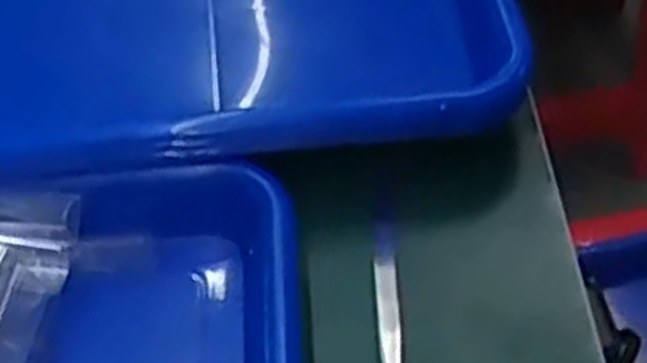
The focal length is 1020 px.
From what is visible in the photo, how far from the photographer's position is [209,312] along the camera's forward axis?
1.207 feet

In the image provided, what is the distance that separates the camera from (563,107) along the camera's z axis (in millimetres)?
1367

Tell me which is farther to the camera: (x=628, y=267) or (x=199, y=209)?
(x=628, y=267)

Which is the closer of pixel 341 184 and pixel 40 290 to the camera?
pixel 40 290

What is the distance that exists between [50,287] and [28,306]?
1.1 cm

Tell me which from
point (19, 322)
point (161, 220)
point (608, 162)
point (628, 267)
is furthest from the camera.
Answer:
point (608, 162)

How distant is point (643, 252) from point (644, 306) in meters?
0.039

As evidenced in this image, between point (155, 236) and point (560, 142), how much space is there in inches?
43.36

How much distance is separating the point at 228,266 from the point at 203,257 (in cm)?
1.3

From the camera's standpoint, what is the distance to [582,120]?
1.404 metres

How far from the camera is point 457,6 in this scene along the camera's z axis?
1.462 feet

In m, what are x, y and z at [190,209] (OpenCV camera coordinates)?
(-0.050, 0.011, 0.387)

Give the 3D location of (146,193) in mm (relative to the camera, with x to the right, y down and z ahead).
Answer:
(-66, 4, 386)

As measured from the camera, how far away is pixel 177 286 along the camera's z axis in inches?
14.91

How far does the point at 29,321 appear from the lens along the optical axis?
1.167ft

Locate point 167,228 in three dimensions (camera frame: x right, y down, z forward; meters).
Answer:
(-0.059, 0.018, 0.388)

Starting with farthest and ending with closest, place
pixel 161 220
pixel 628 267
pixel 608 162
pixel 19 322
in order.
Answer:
1. pixel 608 162
2. pixel 628 267
3. pixel 161 220
4. pixel 19 322

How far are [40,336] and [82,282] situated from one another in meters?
0.025

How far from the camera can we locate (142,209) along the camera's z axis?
0.388 m

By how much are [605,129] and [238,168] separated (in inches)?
44.78

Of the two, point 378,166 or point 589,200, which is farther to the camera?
point 589,200

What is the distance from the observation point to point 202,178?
38.5 centimetres

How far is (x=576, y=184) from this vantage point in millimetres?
1462
